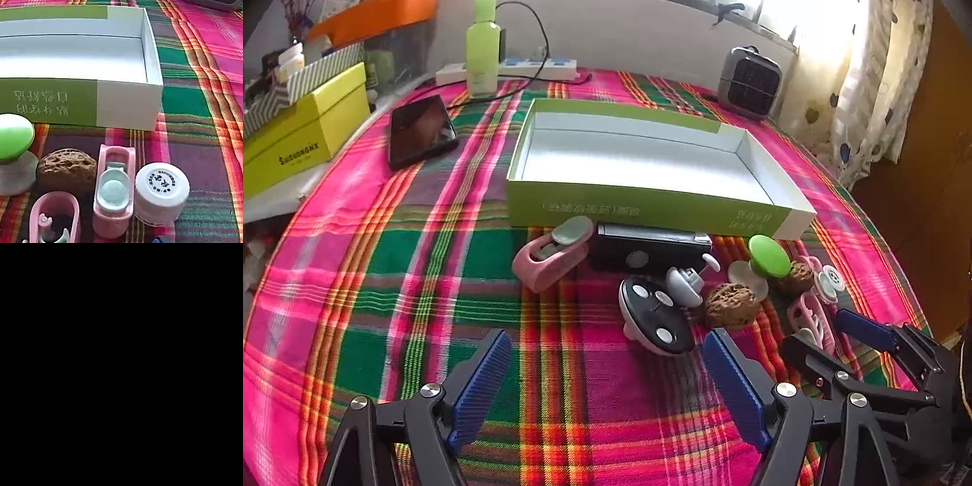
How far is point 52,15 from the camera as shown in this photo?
27.0cm

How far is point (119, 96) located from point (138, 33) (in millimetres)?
145

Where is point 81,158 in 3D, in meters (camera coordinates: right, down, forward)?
(-0.018, 0.017, 0.127)

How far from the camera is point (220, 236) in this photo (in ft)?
0.417

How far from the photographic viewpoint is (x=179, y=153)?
0.552ft

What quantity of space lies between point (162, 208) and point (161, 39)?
0.724ft

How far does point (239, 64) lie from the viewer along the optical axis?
0.275 m

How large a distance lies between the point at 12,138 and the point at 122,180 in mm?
56

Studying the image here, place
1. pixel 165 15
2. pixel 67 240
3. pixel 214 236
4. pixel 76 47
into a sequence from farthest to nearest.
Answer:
pixel 165 15, pixel 76 47, pixel 214 236, pixel 67 240

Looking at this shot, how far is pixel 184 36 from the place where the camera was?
311mm

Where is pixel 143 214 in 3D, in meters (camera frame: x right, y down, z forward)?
(0.011, 0.043, 0.127)

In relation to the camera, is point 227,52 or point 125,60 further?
point 227,52

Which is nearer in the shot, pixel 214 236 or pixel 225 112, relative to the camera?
pixel 214 236

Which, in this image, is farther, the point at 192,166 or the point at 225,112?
the point at 225,112

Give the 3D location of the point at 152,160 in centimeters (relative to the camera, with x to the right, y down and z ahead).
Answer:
(1.8, 2.2, 16.2)

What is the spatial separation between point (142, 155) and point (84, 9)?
0.575 ft

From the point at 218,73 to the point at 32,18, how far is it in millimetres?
194

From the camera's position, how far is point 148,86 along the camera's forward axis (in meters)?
0.158

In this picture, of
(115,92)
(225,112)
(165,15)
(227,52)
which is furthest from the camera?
(165,15)

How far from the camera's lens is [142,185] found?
0.126 metres

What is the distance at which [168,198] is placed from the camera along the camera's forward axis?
0.121 meters

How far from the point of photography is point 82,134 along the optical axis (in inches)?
6.82

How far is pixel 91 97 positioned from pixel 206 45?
194 millimetres
